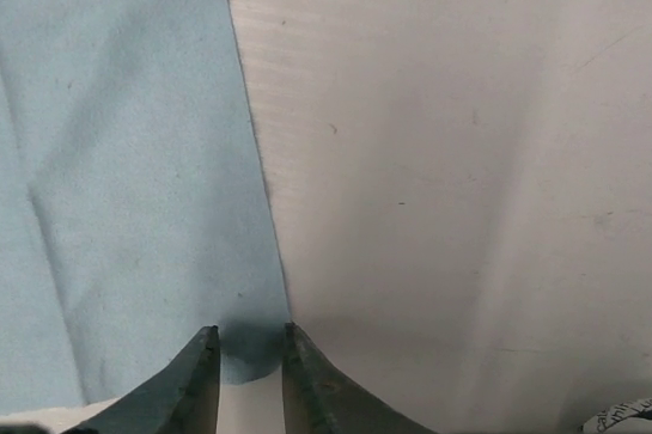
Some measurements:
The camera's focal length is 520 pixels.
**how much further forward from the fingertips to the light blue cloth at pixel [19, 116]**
To be level with the light blue cloth at pixel [19, 116], the gripper must still advance 4.8 cm.

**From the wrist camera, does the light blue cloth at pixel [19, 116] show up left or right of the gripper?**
The lateral correction needed for the light blue cloth at pixel [19, 116] is to the left.

